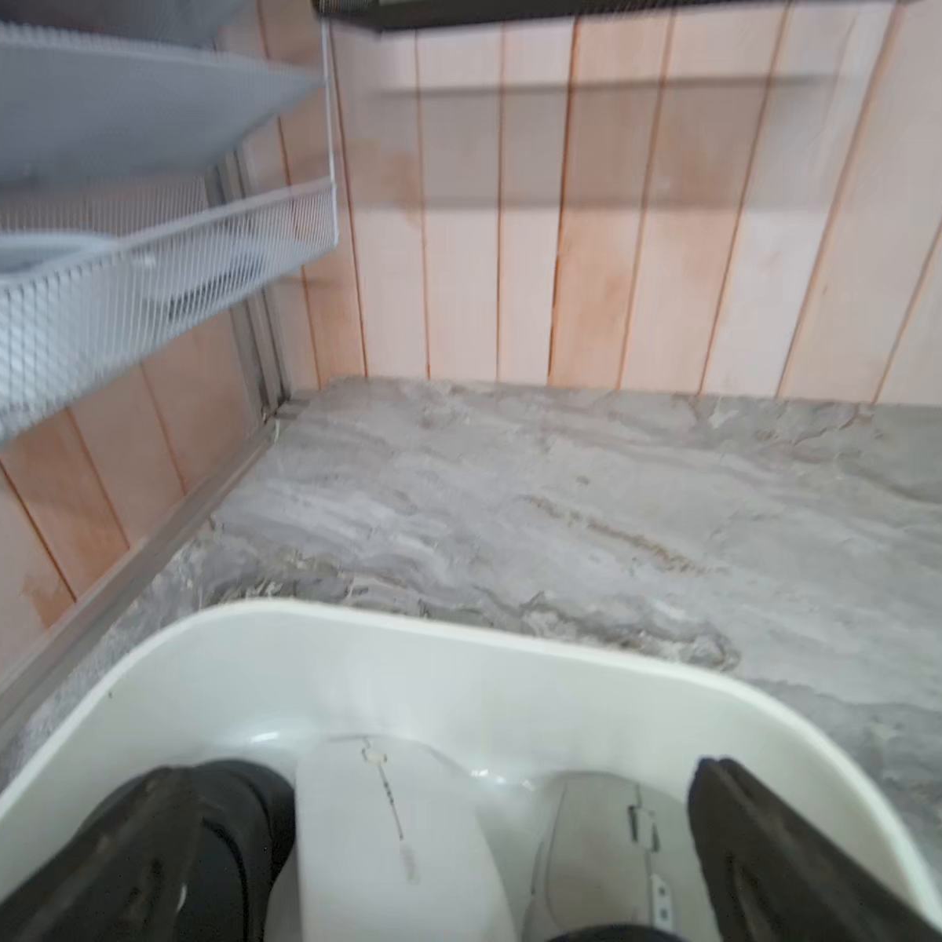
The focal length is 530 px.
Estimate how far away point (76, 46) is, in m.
0.184
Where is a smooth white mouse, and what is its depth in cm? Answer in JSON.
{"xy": [396, 858], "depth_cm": 15.1}
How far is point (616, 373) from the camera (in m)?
0.481
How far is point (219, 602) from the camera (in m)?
0.301
